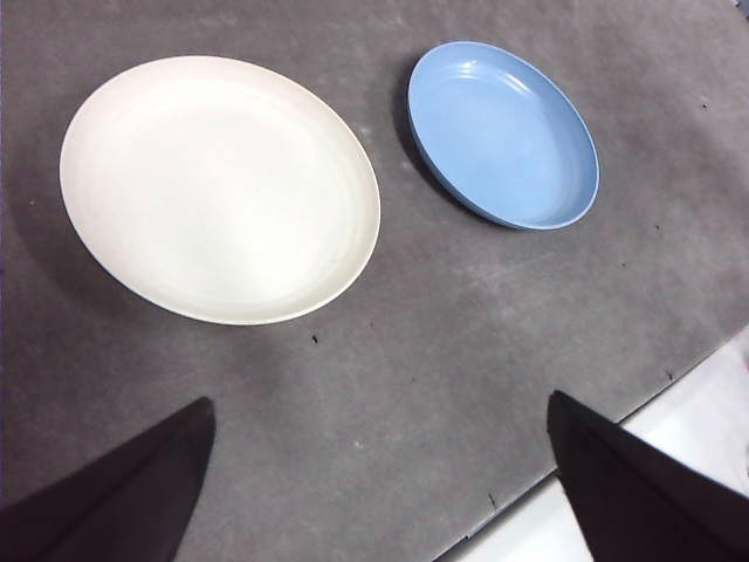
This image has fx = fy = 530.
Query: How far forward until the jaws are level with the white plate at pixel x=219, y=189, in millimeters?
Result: 259 mm
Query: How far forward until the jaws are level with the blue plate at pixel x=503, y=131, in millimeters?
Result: 420 mm
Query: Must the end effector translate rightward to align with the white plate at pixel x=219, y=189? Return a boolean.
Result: false
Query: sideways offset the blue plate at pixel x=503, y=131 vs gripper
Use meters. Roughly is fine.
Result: right: 0.11 m
